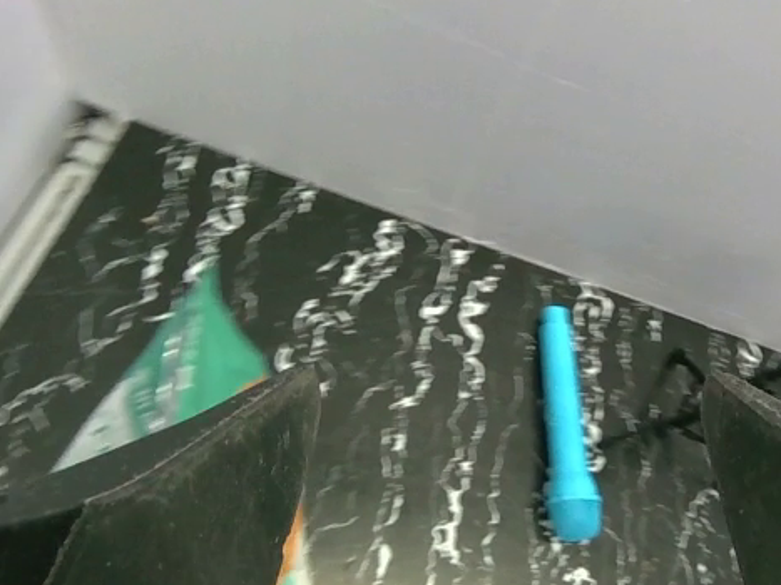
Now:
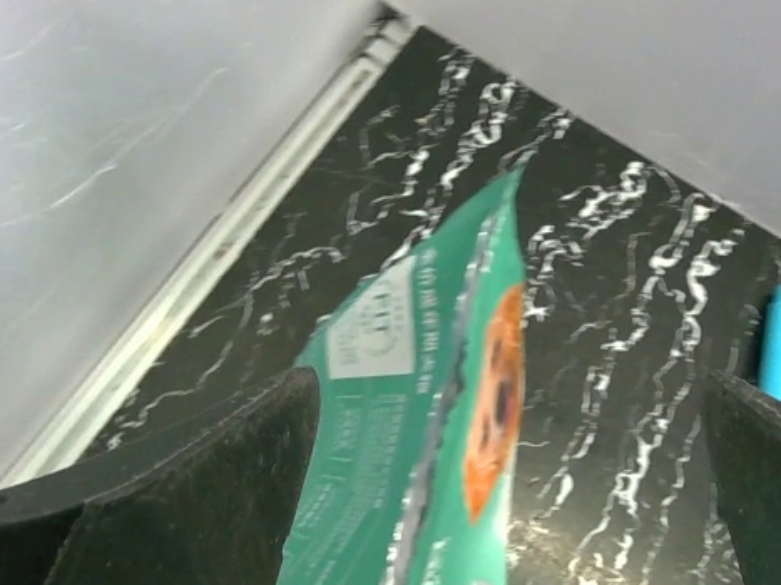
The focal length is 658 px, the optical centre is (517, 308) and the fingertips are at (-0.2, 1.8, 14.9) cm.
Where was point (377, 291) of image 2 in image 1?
[96, 425]
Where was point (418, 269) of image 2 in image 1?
[135, 393]
